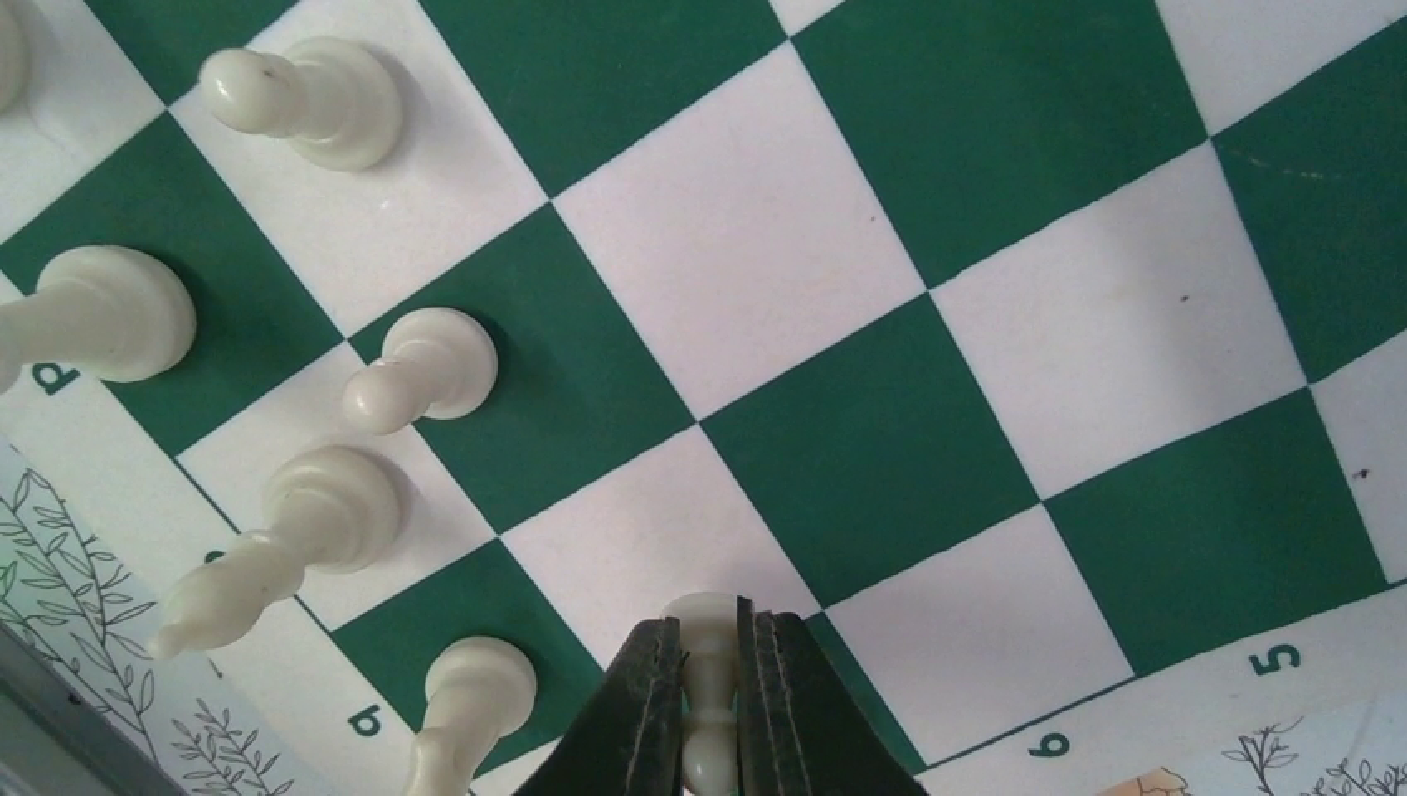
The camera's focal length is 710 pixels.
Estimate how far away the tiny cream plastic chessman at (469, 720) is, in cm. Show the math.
True size ≈ 1.5 cm
Edge pixels: (424, 711), (515, 730)
Size in pixels = √((515 − 424)² + (730 − 711)²) = 93 px
Distance = focal length × true size / size in pixels = 710 × 1.5 / 93 = 11.5 cm
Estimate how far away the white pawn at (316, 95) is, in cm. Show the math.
True size ≈ 2.2 cm
Edge pixels: (217, 53), (398, 131)
Size in pixels = √((398 − 217)² + (131 − 53)²) = 197 px
Distance = focal length × true size / size in pixels = 710 × 2.2 / 197 = 7.9 cm
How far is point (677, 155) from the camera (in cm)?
9.3
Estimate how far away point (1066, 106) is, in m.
0.09
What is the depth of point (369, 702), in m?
0.12
